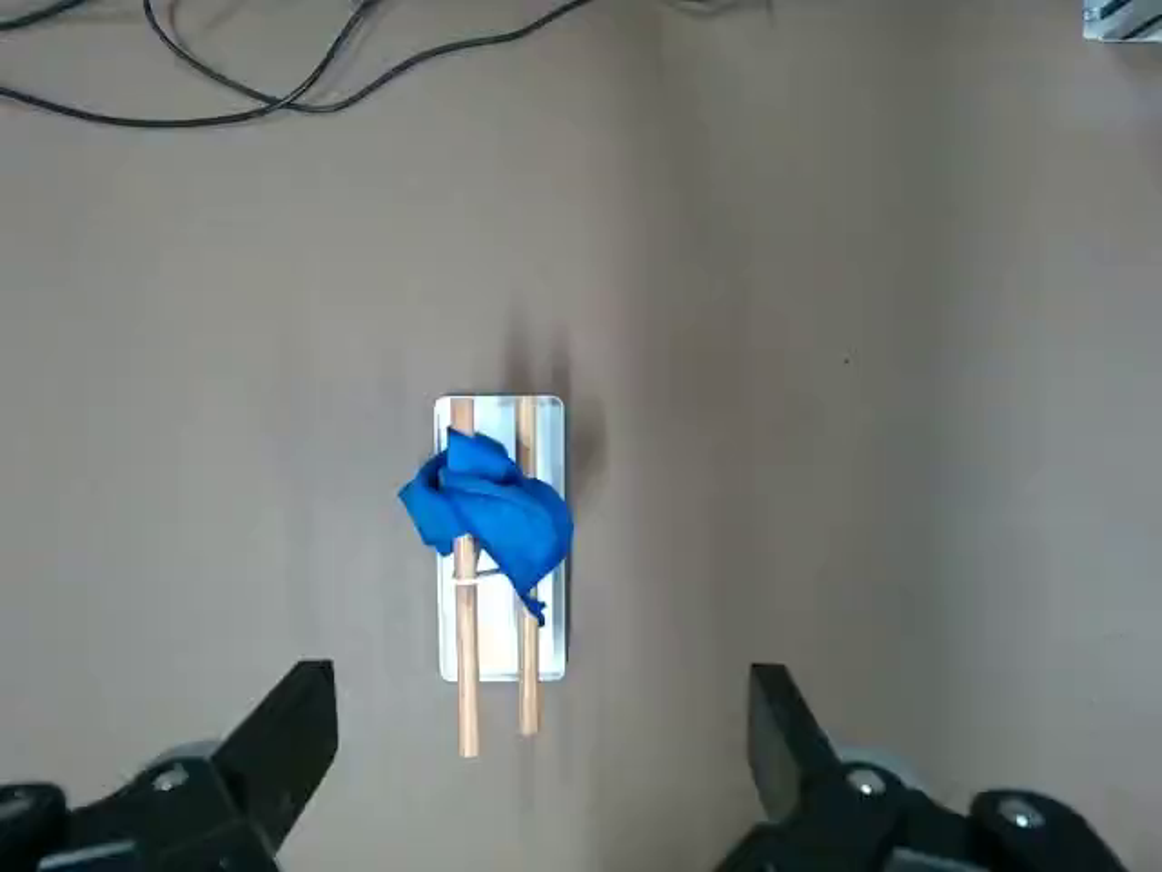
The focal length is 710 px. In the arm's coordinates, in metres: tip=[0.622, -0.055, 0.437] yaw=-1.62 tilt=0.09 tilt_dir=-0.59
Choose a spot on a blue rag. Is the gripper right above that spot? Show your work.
Blue rag: at (487, 507)
Going straight down, the gripper lands at: (557, 499)
Gap right in the picture: about -0.044 m
Gap up in the picture: about -0.001 m
Picture right, in the arm's axes = (cos(yaw), sin(yaw)) = (cos(-1.62), sin(-1.62)) = (-0.049, -0.999)
Picture up, in the arm's axes = (-sin(yaw), cos(yaw)) = (0.999, -0.049)
Move = gap right * picture right + gap up * picture up = -0.044 * (-0.049, -0.999) + (-0.001) * (0.999, -0.049) = (0.001, 0.044) m
Goal = tip + move = (0.622, -0.055) + (0.001, 0.044) = (0.623, -0.011) m
Length of the move = sqrt(0.001^2 + 0.044^2) = 0.044 m
Lined up (within 0.02 m)? 0.044 >= 0.02, so no
